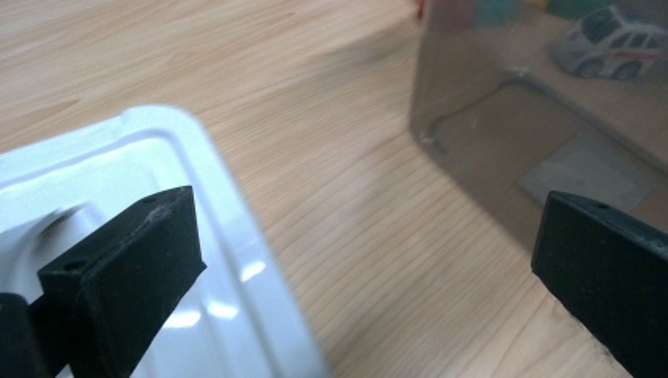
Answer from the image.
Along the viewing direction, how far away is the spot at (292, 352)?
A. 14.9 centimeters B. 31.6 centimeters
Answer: A. 14.9 centimeters
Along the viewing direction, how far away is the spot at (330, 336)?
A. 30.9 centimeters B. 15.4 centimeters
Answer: B. 15.4 centimeters
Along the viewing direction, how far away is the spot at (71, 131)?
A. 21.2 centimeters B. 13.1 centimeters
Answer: A. 21.2 centimeters
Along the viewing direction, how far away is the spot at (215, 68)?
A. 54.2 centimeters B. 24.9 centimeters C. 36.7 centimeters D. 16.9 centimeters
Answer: B. 24.9 centimeters
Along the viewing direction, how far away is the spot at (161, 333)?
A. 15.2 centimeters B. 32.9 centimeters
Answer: A. 15.2 centimeters
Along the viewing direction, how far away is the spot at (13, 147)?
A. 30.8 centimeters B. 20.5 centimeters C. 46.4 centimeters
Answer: B. 20.5 centimeters
